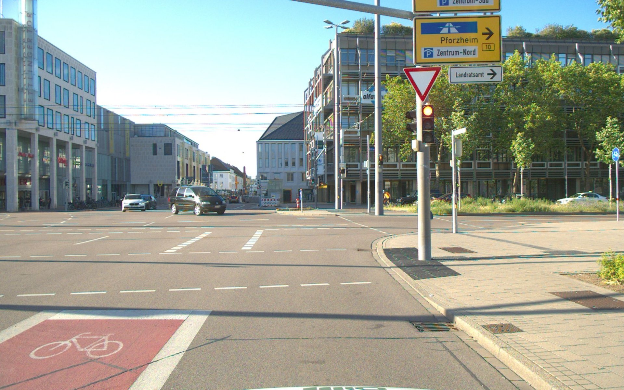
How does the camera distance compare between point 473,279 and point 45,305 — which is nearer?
point 45,305

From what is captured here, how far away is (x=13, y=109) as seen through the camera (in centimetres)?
6044

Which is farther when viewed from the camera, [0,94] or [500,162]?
[500,162]

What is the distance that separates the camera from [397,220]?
26088 millimetres

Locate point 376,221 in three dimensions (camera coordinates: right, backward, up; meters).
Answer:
(2.85, -25.32, -1.36)

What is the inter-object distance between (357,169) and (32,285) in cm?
5871

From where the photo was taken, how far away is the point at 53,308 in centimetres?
675

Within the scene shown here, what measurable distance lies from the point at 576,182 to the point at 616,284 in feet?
229

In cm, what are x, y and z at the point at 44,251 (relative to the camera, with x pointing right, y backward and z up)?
(-703, -1350, -145)

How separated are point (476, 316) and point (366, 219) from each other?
65.6 feet

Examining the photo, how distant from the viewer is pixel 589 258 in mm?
10861

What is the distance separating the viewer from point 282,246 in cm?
1462

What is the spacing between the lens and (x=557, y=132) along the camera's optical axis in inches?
2463

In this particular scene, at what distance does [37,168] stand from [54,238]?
55.1 metres

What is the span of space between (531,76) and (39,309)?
196 feet

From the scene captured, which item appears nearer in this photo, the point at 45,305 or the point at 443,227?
the point at 45,305

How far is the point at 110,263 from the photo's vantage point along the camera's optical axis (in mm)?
11032

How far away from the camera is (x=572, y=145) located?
2749 inches

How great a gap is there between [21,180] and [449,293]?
261 ft

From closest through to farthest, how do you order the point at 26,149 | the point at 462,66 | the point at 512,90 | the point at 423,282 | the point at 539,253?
the point at 423,282, the point at 462,66, the point at 539,253, the point at 512,90, the point at 26,149

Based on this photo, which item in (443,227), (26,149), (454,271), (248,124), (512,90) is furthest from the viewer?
(26,149)

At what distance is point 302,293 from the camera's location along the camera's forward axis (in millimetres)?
7835

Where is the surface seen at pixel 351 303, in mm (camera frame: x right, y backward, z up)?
(483, -7283, -1472)
